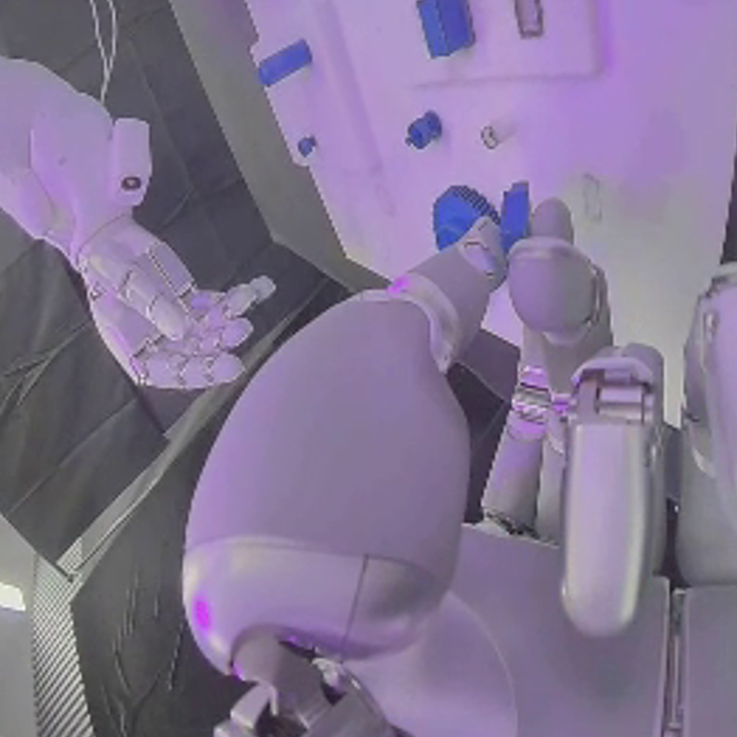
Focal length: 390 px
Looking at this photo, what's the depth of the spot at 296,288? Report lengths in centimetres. Roughly 147.4 cm
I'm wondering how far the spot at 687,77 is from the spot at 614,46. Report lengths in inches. Roughly 1.1 in
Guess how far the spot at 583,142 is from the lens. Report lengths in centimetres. Roughly 12.8 cm
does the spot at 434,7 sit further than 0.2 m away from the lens No
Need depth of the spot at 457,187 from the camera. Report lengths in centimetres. Roughly 21.2 cm
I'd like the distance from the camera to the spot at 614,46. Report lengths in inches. Roughly 3.7 in
